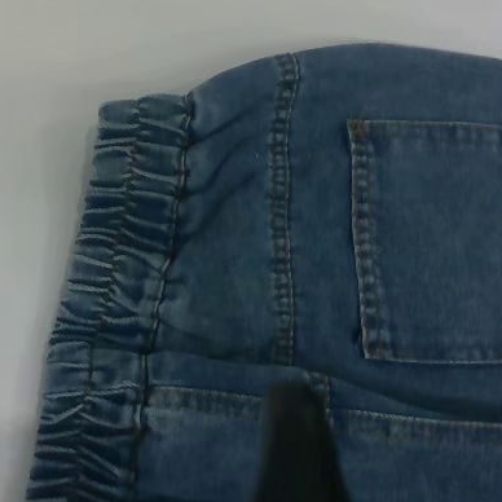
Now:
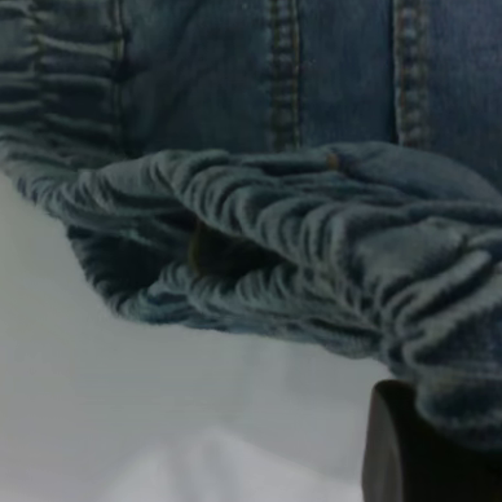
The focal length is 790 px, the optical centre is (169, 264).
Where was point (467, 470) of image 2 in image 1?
on the gripper
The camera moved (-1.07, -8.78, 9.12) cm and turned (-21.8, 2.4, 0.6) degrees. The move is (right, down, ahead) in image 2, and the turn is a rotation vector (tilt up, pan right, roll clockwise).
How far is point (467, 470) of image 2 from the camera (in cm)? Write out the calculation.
Same point in image 1: it moves with the camera, so can't triangulate
Estimated depth ~ 10.1 cm
